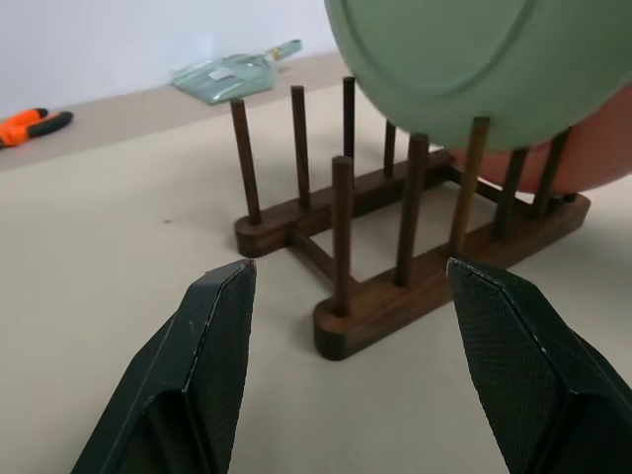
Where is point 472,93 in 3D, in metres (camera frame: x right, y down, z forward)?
(0.072, -0.067, 0.179)

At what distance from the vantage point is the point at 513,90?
165mm

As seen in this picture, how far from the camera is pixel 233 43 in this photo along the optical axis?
0.634m

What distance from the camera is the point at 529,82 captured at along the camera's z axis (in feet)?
0.520

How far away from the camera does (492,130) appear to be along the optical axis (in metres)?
0.185

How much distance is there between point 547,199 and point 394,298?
0.398 ft

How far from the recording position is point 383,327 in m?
0.188

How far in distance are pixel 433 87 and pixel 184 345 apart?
0.181m

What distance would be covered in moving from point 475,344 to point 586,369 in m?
0.029

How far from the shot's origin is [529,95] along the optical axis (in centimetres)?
16.3

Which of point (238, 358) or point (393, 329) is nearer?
point (238, 358)

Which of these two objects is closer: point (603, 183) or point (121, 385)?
point (121, 385)

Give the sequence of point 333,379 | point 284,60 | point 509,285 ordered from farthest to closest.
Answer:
point 284,60, point 333,379, point 509,285

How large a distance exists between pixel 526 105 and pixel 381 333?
12.2cm

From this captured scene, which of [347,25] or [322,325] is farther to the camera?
[347,25]

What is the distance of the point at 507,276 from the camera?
0.081 meters

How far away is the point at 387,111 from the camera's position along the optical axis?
0.773ft

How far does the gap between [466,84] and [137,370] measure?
17.9 centimetres

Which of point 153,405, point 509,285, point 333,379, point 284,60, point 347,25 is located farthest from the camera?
point 284,60

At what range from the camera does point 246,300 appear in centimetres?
9.6

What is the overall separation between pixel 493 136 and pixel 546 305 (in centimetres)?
13.9

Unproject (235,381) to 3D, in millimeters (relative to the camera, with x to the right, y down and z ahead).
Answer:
(-16, 29, 79)

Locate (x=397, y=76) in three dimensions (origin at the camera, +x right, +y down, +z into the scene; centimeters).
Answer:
(4.5, -8.9, 21.4)
